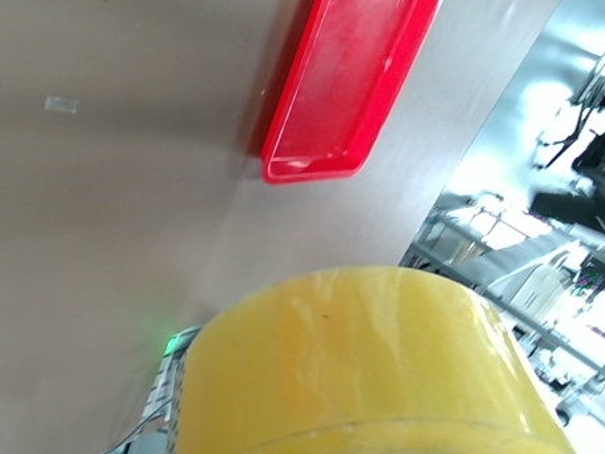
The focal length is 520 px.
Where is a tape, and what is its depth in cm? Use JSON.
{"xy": [368, 396], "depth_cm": 10.7}
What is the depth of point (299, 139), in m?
0.77
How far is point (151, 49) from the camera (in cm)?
51.2
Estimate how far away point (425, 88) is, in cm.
94.3
